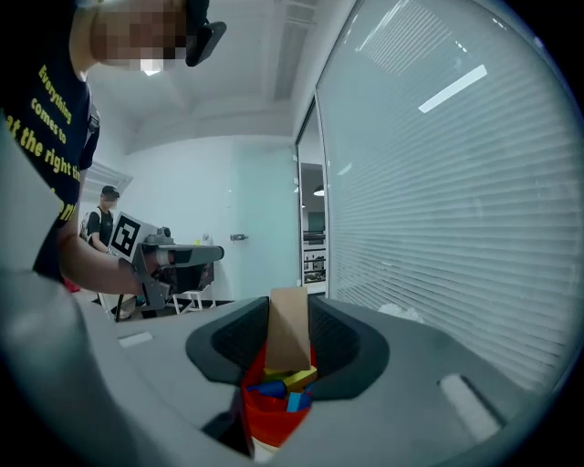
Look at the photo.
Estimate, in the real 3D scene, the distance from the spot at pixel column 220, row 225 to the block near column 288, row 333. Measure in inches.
About 72.1 in, straight-line.

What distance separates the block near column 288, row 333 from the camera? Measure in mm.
Approximately 98 mm.

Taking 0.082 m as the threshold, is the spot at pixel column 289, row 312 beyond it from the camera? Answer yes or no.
yes

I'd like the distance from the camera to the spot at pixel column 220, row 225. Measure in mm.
Approximately 1678 mm.

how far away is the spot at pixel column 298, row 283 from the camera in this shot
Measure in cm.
187.5 cm from the camera.

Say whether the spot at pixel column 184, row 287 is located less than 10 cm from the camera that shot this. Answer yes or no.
no

